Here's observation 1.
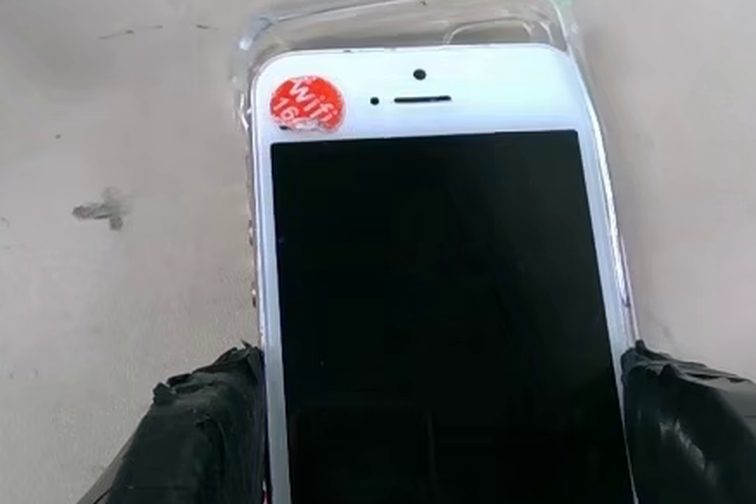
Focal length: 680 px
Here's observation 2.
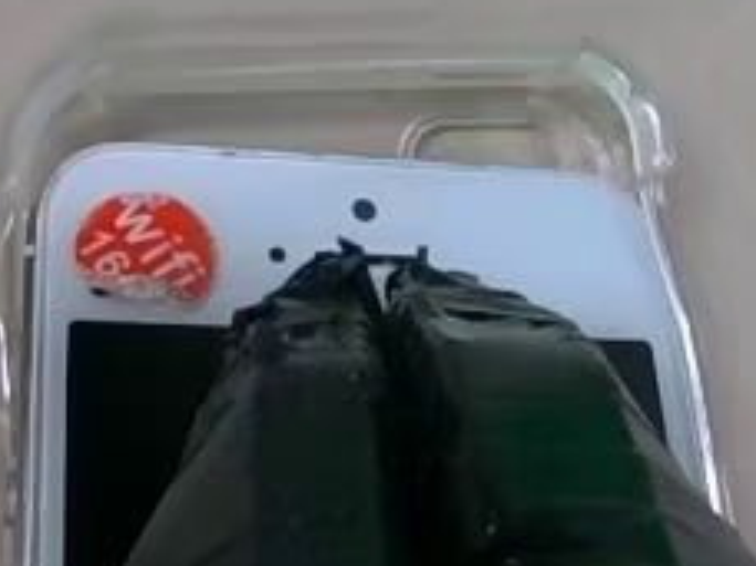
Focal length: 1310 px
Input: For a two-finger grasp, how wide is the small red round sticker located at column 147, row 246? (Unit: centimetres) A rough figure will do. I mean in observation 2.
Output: 1 centimeter
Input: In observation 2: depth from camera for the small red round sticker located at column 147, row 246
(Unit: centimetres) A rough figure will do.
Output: 10 centimeters
